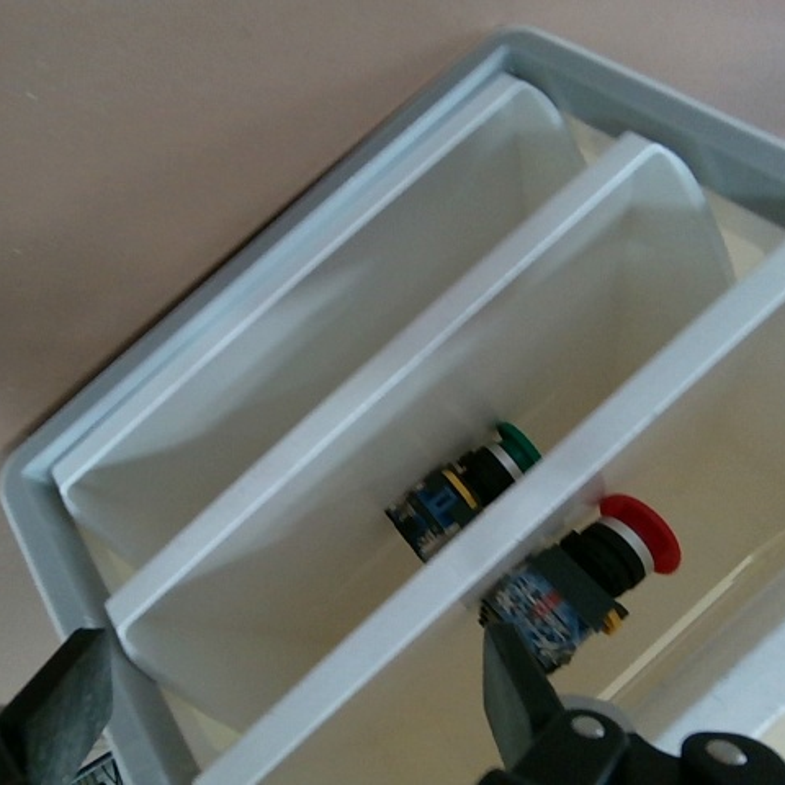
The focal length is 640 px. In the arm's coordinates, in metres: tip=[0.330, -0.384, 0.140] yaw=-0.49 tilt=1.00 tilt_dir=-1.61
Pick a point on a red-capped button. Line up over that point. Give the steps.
Red-capped button: at (625, 530)
Where the gripper would land: (86, 306)
Gap right in the image ≈ 0.133 m
Gap up in the image ≈ -0.064 m
Image right, in the arm's axes = (cos(yaw), sin(yaw)) = (cos(-0.49), sin(-0.49)) = (0.882, -0.471)
Image up, in the arm's axes = (-sin(yaw), cos(yaw)) = (0.471, 0.882)
Move = gap right * image right + gap up * image up = 0.133 * (0.882, -0.471) + (-0.064) * (0.471, 0.882) = (0.087, -0.119) m
Goal = tip + move = (0.330, -0.384) + (0.087, -0.119) = (0.417, -0.503) m
Length of the move = sqrt(0.087^2 + (-0.119)^2) = 0.147 m
Lined up already (within 0.02 m)? 0.147 >= 0.02, so no
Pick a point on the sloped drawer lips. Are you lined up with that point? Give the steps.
Sloped drawer lips: at (373, 635)
Where the gripper would land: (86, 306)
Gap right in the image ≈ 0.019 m
Gap up in the image ≈ -0.017 m
Image right, in the arm's axes = (cos(yaw), sin(yaw)) = (cos(-0.49), sin(-0.49)) = (0.882, -0.471)
Image up, in the arm's axes = (-sin(yaw), cos(yaw)) = (0.471, 0.882)
Move = gap right * image right + gap up * image up = 0.019 * (0.882, -0.471) + (-0.017) * (0.471, 0.882) = (0.009, -0.024) m
Goal = tip + move = (0.330, -0.384) + (0.009, -0.024) = (0.339, -0.408) m
Length of the move = sqrt(0.009^2 + (-0.024)^2) = 0.026 m
Lined up (within 0.02 m)? 0.026 >= 0.02, so no
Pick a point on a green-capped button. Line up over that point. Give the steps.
Green-capped button: at (466, 484)
Where the gripper would land: (86, 306)
Gap right in the image ≈ 0.103 m
Gap up in the image ≈ -0.081 m
Image right, in the arm's axes = (cos(yaw), sin(yaw)) = (cos(-0.49), sin(-0.49)) = (0.882, -0.471)
Image up, in the arm's axes = (-sin(yaw), cos(yaw)) = (0.471, 0.882)
Move = gap right * image right + gap up * image up = 0.103 * (0.882, -0.471) + (-0.081) * (0.471, 0.882) = (0.053, -0.120) m
Goal = tip + move = (0.330, -0.384) + (0.053, -0.120) = (0.383, -0.504) m
Length of the move = sqrt(0.053^2 + (-0.120)^2) = 0.131 m
Lined up already (within 0.02 m)? 0.131 >= 0.02, so no
